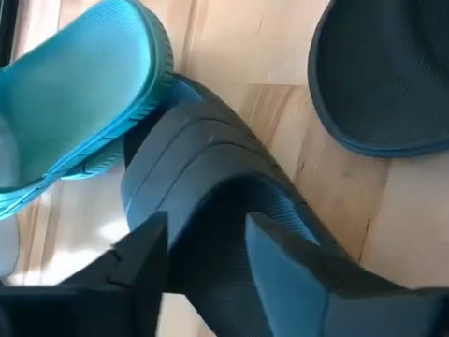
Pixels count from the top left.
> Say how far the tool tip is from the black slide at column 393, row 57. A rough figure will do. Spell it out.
Thirteen centimetres.
